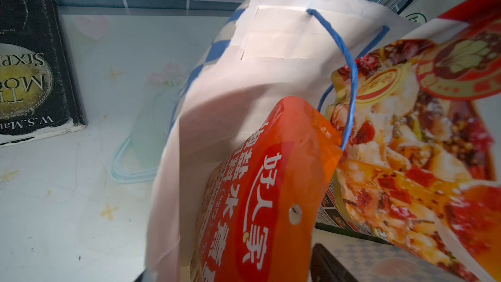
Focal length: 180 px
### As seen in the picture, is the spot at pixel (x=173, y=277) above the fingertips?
no

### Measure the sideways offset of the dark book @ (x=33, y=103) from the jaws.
left by 0.296 m

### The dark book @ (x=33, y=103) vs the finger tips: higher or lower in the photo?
higher

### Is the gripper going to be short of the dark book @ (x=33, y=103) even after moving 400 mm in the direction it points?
no

